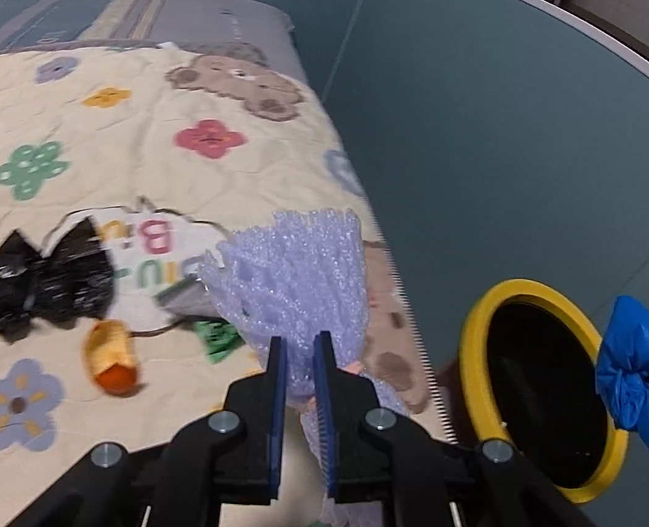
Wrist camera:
Assess if point (420, 372) is at a larger distance from the camera than point (452, 285). Return a boolean.
false

How far is point (87, 385) away from point (497, 141) (millimeters)? A rough figure will do.
The distance separating point (87, 385) and point (497, 141) is roughly 814 mm.

How far away from the viewer does point (521, 168) sit (millimeters)? A rough figure will do.
The camera sees point (521, 168) at a depth of 660 mm.

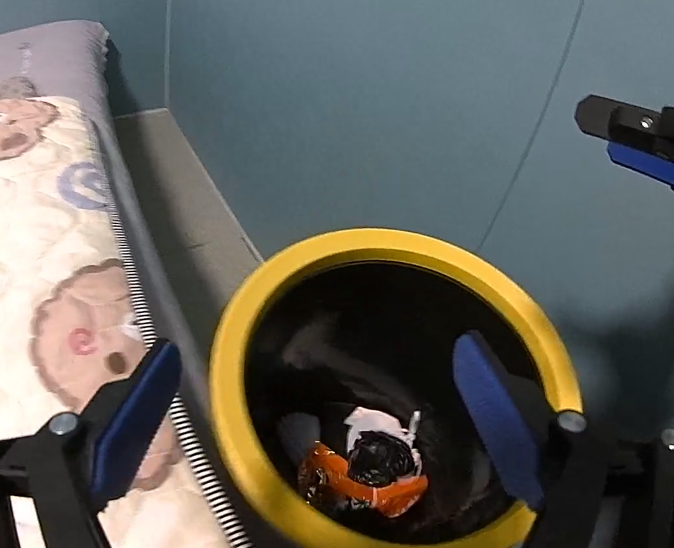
Assess if point (242, 83) is at a larger distance from the camera than point (614, 261). Return a boolean.
true

How far is point (211, 530) away from point (403, 62) (millimeters)? A rough figure will do.
The distance separating point (211, 530) and point (403, 62) is roughly 520 mm.

How far away from the viewer does point (179, 158) sit (millimeters)? A rough figure will do.
The camera sees point (179, 158) at a depth of 1302 mm.

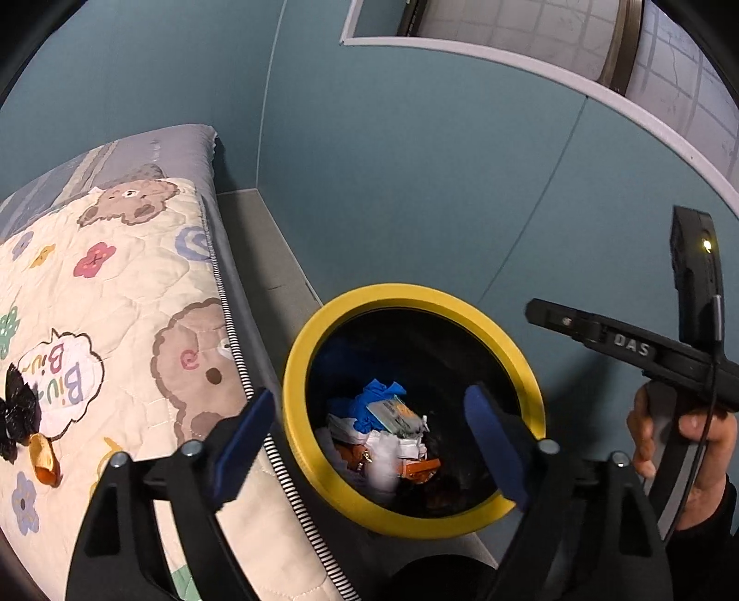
Assess if point (340, 91) is at a larger distance from the camera than point (447, 160). Return a boolean.
true

How far is point (346, 540) away from point (309, 239) (millimeters)? A rough figure will do.
The distance separating point (346, 540) and point (309, 239) is roughly 946 mm.

How far away from the viewer does point (309, 239) sit (millimeters)? A rough figure will do.
The camera sees point (309, 239) at a depth of 988 mm.

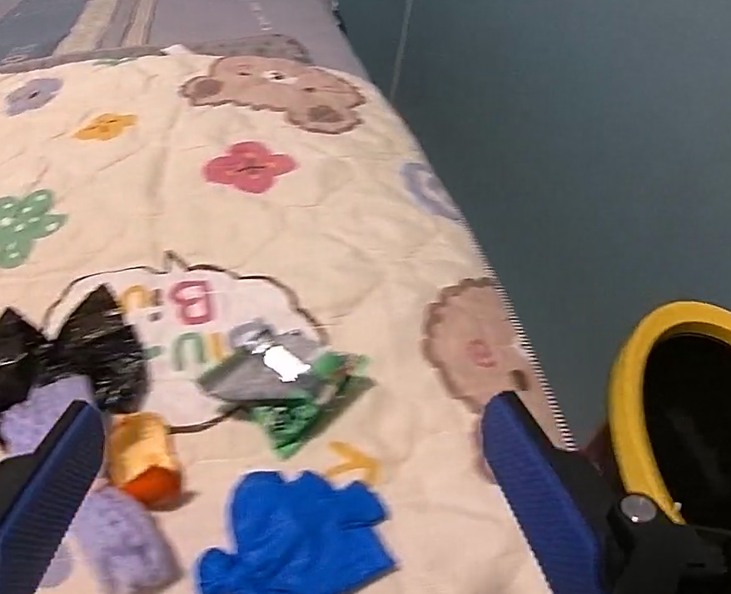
Assess if point (227, 250) is at a larger distance from the camera than point (492, 217). Return a boolean.
false

How far is point (614, 77) away from point (492, 217) (millimeters)? A rough figure will do.
The distance separating point (614, 77) and point (492, 217) is roughly 490 mm.

How far away from the viewer does point (391, 323) sit (millimeters)? A rough figure will do.
The camera sees point (391, 323) at a depth of 364 mm.

